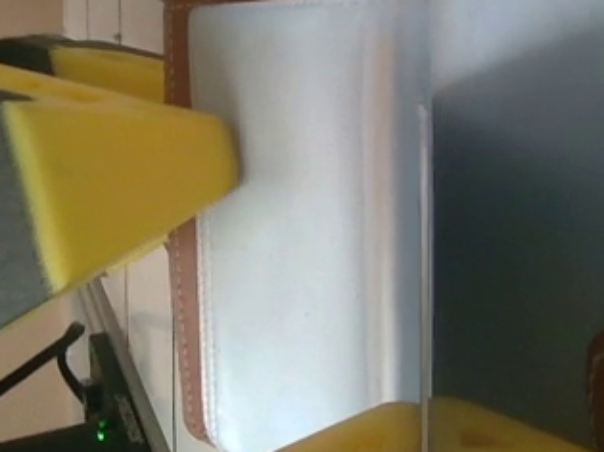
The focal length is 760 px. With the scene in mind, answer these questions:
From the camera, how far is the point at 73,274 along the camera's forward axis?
0.459 feet

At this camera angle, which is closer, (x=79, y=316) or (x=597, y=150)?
(x=597, y=150)

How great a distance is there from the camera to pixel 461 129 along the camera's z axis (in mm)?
101

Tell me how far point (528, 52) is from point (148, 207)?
0.262 feet

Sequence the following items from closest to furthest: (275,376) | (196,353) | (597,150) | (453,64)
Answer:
1. (597,150)
2. (453,64)
3. (275,376)
4. (196,353)

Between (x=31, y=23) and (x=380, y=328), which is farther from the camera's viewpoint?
(x=31, y=23)

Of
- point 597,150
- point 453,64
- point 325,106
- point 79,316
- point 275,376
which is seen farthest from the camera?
point 79,316

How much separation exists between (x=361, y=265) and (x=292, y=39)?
41 mm

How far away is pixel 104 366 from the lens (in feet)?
1.540

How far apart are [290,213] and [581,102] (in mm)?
67

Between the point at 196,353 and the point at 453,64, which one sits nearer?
the point at 453,64

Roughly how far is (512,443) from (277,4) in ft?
0.286

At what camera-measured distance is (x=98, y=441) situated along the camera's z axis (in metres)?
0.419

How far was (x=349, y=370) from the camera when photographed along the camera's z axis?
0.129 m

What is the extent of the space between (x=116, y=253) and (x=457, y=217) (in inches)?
2.60

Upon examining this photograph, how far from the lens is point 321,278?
0.436 feet

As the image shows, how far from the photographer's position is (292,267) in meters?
0.141

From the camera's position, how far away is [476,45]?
0.316 feet

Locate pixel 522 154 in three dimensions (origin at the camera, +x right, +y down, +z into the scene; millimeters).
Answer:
(27, -9, 91)

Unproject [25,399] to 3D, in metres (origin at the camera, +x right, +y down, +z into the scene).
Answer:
(-0.248, 0.156, 0.745)

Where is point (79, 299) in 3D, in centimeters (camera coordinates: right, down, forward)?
(-15.5, 5.1, 57.0)

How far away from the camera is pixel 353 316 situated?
12.6 cm

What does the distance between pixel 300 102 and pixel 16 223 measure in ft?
0.175
